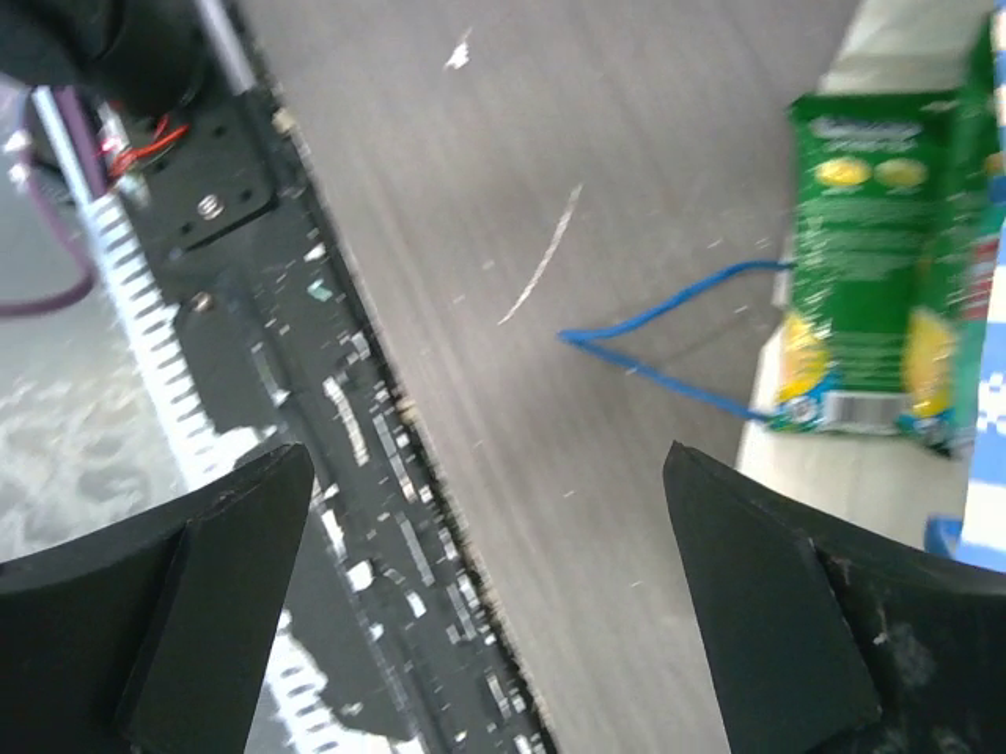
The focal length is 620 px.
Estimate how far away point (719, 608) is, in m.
0.115
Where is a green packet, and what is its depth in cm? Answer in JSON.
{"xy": [871, 150], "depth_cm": 26.7}
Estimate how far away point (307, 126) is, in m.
0.339
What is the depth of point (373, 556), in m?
0.330
